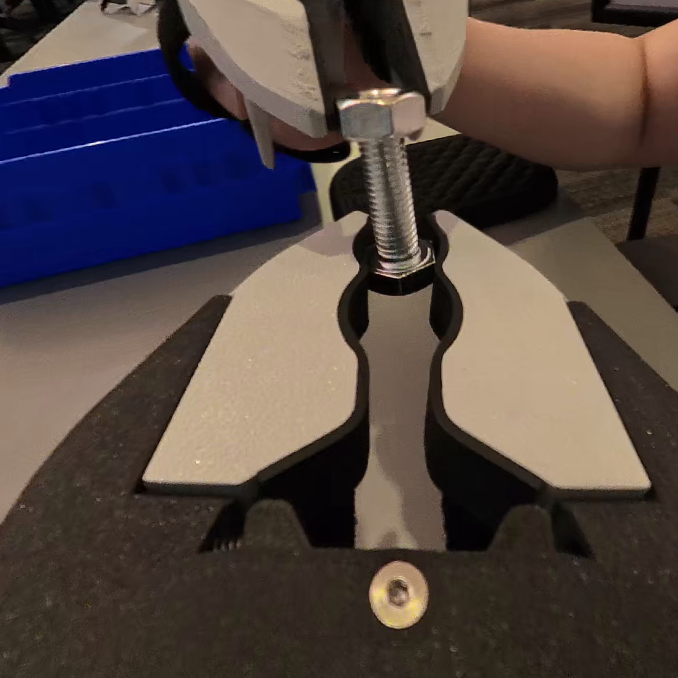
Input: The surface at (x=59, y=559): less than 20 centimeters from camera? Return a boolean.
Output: true
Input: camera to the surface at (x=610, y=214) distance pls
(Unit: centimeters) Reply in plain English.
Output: The distance between the lens and the surface at (x=610, y=214) is 134.2 centimeters.
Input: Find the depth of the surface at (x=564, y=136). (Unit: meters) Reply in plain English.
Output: The surface at (x=564, y=136) sits 0.288 meters from the camera.
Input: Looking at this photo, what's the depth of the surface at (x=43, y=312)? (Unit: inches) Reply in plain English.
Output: From where the picture was taken, the surface at (x=43, y=312) is about 15.4 inches away.
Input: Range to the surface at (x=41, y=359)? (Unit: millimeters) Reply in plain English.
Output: The distance from the camera to the surface at (x=41, y=359) is 360 millimeters.
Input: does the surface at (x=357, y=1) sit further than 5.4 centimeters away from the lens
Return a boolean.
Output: true
